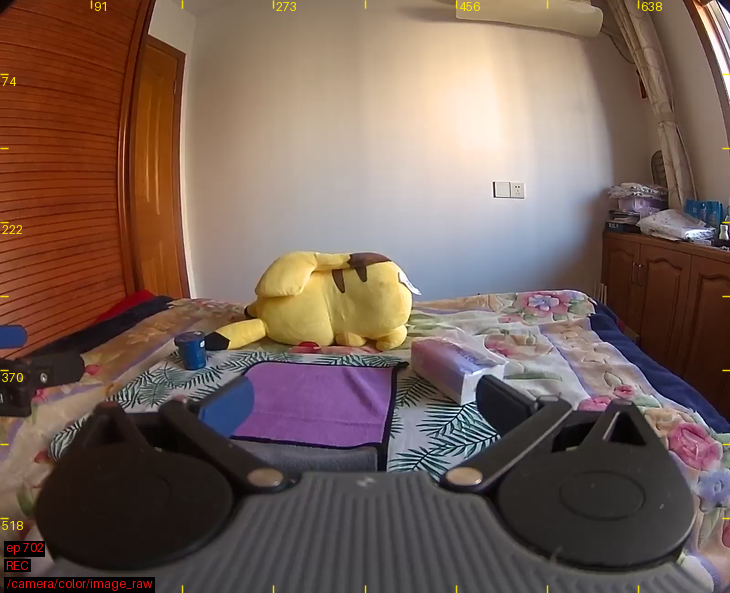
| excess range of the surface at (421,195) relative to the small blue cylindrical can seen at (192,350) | 1.08 metres. |
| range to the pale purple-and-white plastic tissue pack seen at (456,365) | 0.49 metres. |
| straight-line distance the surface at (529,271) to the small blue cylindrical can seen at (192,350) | 1.65 metres. |
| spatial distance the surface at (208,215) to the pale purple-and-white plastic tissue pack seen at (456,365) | 1.90 metres. |
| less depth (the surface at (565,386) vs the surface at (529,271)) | The surface at (565,386). |
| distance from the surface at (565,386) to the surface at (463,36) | 1.88 metres. |
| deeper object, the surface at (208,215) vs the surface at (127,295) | The surface at (208,215). |
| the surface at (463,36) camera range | 1.42 metres. |
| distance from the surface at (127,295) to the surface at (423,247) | 1.40 metres. |
